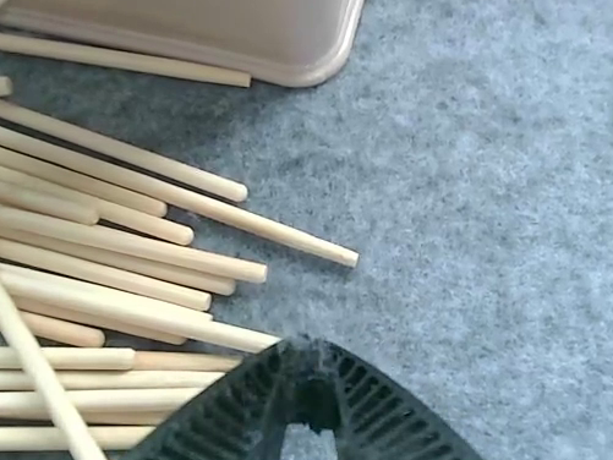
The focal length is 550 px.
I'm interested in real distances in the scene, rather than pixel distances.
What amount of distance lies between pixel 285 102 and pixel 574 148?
0.096 m

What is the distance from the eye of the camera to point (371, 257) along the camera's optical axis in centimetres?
16.5

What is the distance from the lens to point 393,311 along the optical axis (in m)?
0.159

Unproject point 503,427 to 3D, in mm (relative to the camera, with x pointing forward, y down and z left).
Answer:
(146, 54, -54)

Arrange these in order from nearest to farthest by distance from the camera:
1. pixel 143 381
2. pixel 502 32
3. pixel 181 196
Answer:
pixel 143 381
pixel 181 196
pixel 502 32

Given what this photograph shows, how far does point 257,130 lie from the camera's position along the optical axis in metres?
0.182

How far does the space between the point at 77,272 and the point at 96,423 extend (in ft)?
0.137

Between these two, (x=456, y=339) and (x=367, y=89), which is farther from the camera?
(x=367, y=89)

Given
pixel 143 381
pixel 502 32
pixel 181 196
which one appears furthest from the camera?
pixel 502 32

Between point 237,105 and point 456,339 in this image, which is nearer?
point 456,339

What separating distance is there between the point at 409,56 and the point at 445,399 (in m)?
0.114

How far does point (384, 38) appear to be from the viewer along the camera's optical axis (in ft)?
0.635

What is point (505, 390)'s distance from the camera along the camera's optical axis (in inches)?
5.90

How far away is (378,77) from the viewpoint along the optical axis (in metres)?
0.188

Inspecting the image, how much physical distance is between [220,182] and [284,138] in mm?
26

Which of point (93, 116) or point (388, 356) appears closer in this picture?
point (388, 356)

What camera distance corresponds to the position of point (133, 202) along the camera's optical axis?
0.555ft

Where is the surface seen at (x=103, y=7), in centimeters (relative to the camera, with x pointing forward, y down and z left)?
(18.1, -6.9, 6.3)

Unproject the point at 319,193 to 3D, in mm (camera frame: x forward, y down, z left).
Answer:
(173, -11, -4)

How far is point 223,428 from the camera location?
0.093 meters

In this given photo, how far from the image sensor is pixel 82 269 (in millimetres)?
160

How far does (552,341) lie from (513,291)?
1.8 cm
